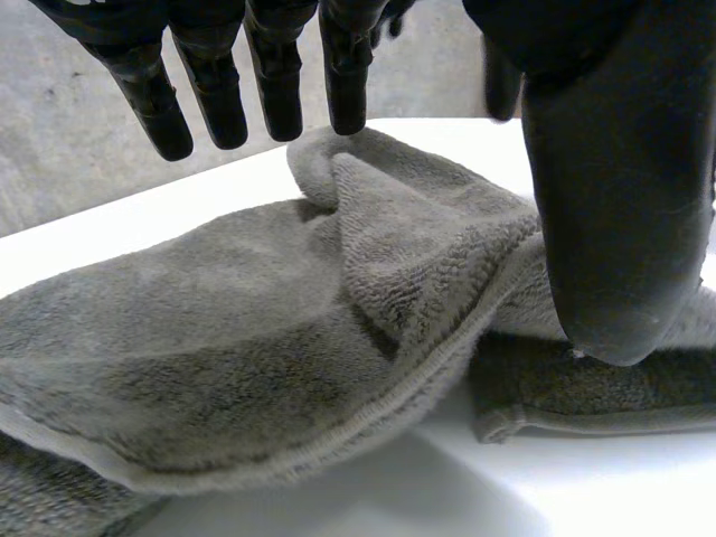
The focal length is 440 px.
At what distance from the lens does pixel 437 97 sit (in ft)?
3.562

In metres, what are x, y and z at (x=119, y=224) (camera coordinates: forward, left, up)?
(0.513, 0.282, 0.056)

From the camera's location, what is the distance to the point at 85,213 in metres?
0.597

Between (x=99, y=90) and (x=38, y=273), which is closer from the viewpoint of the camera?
(x=38, y=273)

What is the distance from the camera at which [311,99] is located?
830 mm

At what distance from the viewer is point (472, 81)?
116.8 cm

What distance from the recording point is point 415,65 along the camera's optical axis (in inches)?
39.47

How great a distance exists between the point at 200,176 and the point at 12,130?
0.234 metres

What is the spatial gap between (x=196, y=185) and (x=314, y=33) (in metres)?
0.385

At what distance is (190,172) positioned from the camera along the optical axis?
70.1 cm

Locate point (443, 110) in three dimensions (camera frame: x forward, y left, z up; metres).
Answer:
(1.110, -0.214, 0.411)

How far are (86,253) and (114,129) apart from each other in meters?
0.267

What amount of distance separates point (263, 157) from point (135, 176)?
0.667ft

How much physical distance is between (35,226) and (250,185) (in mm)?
286

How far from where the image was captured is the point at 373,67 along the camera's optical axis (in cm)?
91.9

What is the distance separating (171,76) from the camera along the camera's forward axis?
2.114ft

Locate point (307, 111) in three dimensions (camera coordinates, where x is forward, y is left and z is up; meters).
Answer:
(0.828, 0.098, 0.304)

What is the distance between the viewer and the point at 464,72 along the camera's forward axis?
1136 millimetres

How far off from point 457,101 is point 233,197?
0.808 metres
